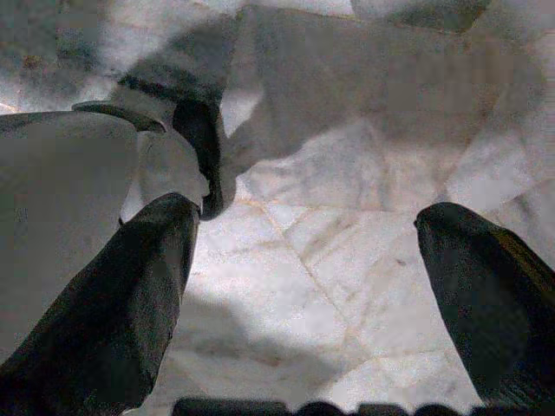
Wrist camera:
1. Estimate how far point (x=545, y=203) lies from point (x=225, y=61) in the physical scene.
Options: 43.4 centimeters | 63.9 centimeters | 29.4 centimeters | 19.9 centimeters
63.9 centimeters
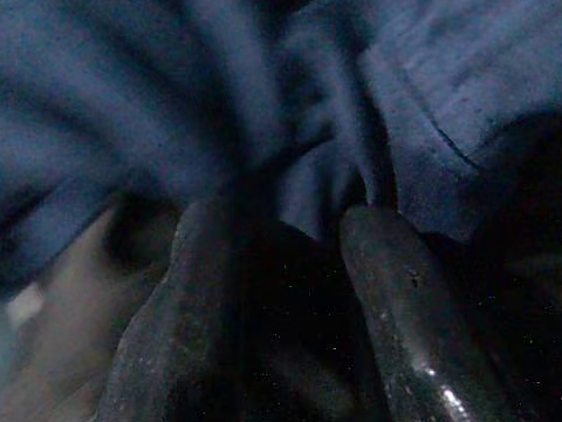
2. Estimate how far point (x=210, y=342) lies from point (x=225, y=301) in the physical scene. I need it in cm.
0.7 centimeters
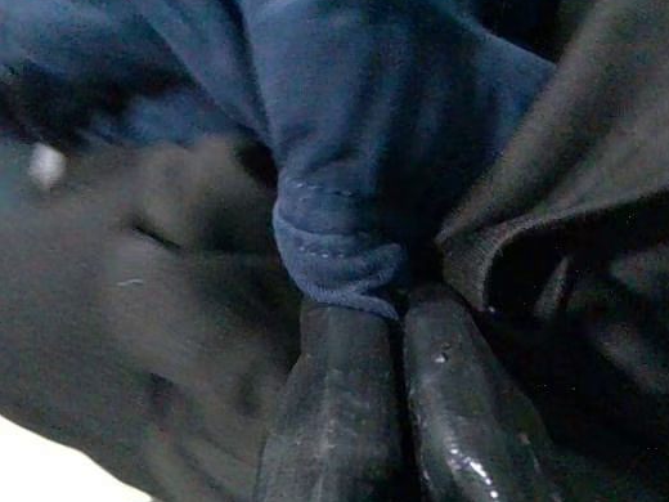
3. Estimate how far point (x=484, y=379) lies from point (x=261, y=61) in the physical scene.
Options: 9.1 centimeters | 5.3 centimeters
5.3 centimeters
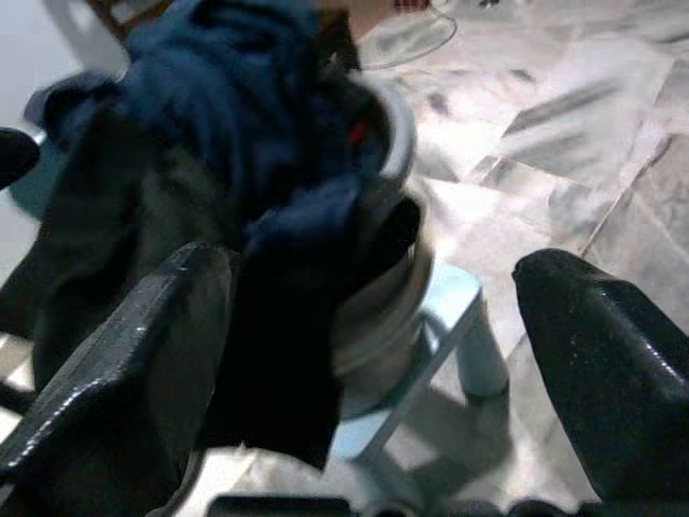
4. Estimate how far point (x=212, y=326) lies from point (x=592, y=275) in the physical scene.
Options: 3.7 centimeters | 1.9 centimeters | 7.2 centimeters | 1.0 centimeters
7.2 centimeters
